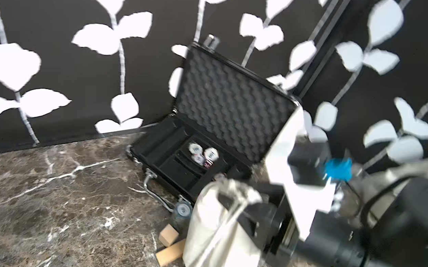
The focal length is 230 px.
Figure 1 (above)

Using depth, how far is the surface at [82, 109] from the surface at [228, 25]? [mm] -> about 437 mm
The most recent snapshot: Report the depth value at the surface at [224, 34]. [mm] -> about 647 mm
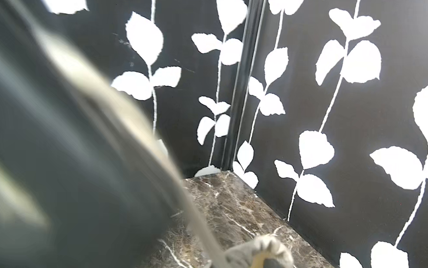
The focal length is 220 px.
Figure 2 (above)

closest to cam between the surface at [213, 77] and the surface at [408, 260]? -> the surface at [408, 260]
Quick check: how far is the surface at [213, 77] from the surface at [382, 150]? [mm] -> about 480 mm
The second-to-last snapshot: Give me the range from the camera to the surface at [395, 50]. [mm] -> about 727 mm
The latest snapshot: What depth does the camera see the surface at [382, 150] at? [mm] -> about 400 mm
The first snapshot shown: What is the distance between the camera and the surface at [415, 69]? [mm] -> about 697 mm
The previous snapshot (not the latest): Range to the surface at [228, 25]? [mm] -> about 634 mm
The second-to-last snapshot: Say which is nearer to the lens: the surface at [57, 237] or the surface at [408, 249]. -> the surface at [408, 249]
